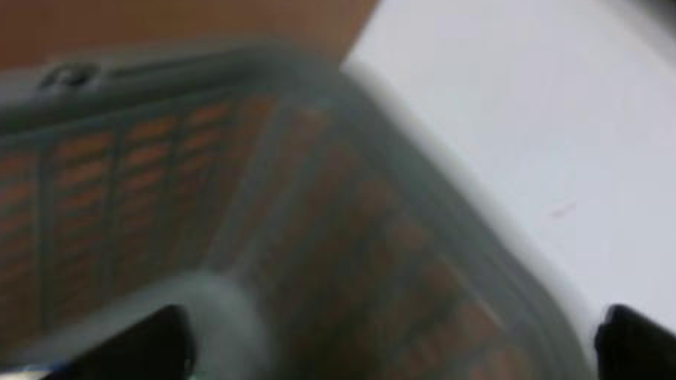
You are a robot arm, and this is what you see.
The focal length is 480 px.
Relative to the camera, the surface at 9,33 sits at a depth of 35.9 centimeters.
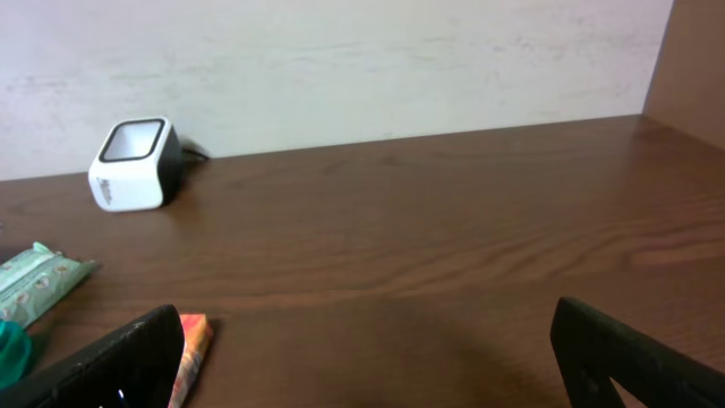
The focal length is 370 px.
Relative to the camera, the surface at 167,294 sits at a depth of 34.5 centimeters.
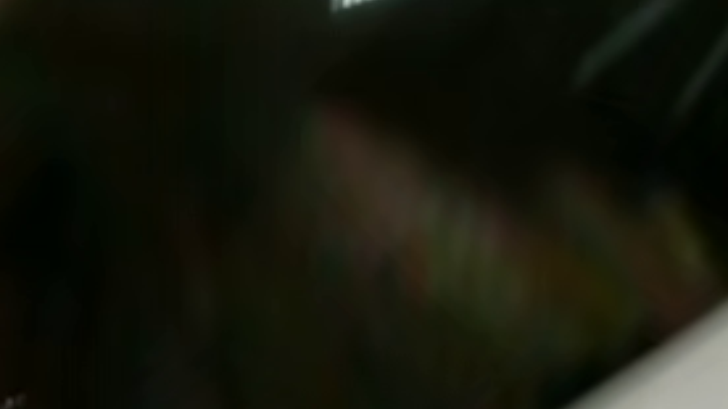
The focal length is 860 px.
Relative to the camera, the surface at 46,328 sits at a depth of 219.0 centimeters.
